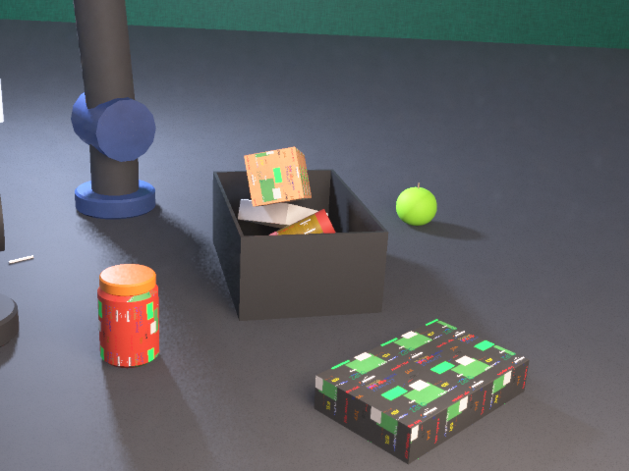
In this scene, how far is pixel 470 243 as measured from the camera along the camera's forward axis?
1.440 metres

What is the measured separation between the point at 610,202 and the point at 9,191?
3.880ft

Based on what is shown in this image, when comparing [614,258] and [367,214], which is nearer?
[367,214]

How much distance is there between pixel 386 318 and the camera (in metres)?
1.152

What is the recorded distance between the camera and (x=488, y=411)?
3.068ft

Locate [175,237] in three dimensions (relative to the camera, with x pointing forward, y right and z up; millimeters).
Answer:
(1398, -232, -4)

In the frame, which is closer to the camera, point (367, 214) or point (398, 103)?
point (367, 214)

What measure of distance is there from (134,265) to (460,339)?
0.402 m

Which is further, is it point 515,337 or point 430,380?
point 515,337

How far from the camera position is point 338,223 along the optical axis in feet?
4.456

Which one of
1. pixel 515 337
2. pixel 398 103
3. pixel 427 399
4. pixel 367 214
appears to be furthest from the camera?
pixel 398 103

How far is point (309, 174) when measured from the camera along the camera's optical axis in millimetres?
1387

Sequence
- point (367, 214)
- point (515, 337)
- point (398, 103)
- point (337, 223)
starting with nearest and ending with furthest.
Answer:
point (515, 337) < point (367, 214) < point (337, 223) < point (398, 103)

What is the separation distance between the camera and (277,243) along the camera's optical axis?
109.5 cm

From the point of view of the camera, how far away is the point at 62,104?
2.297 meters

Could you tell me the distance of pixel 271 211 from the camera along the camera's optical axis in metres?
1.256

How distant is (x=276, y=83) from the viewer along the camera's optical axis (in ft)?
8.983

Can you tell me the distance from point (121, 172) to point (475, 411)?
81.5 centimetres

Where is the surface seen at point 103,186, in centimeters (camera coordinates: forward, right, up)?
(147.4, -37.1, 8.6)

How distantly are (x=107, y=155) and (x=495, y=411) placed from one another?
2.648 ft

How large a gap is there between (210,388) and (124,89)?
66.0cm

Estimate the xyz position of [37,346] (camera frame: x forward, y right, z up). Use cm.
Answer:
(103.0, -34.0, -13.7)

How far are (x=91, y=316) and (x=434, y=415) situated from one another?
499 millimetres
